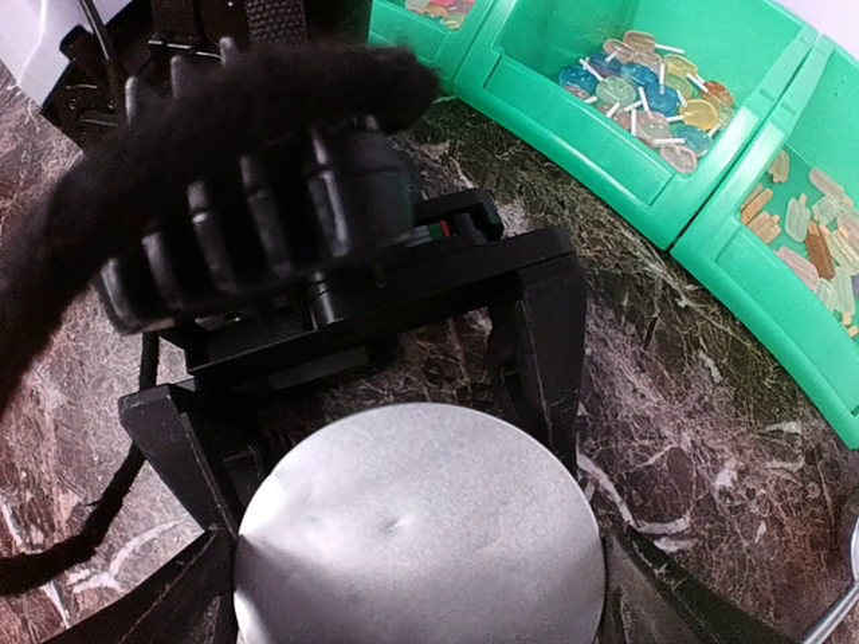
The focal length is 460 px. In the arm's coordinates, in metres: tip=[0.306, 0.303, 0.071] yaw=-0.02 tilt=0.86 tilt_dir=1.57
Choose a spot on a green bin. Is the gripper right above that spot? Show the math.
Green bin: pixel (749, 46)
Spot straight below the gripper: (418, 556)
Gap right in the image ≈ 0.200 m
Gap up in the image ≈ 0.238 m
Image right, in the arm's axes = (cos(yaw), sin(yaw)) = (cos(-0.02), sin(-0.02)) = (1.000, -0.020)
Image up, in the arm's axes = (-sin(yaw), cos(yaw)) = (0.020, 1.000)
Move = gap right · image right + gap up · image up = 0.200 · (1.000, -0.020) + 0.238 · (0.020, 1.000) = (0.205, 0.234) m
Target = tip + move = (0.306, 0.303) + (0.205, 0.234) = (0.511, 0.537) m
Length of the move = √(0.205² + 0.234²) = 0.311 m
Lined up (within 0.02 m)? 0.311 ≥ 0.02, so no
